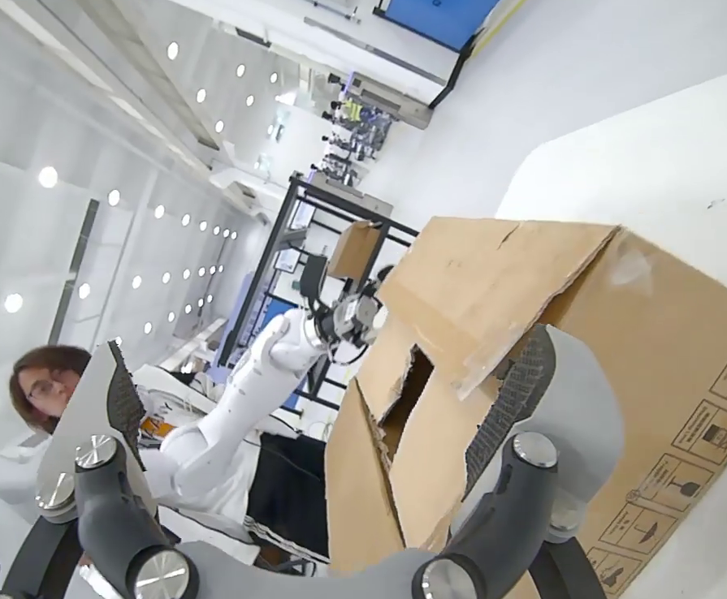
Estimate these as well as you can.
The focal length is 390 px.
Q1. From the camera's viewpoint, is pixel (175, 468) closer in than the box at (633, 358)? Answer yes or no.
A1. No.

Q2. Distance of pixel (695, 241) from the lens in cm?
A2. Roughly 34.2 centimeters.

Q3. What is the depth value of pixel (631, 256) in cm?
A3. Roughly 20.8 centimeters.

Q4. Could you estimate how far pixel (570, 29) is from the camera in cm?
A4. Roughly 240.8 centimeters.

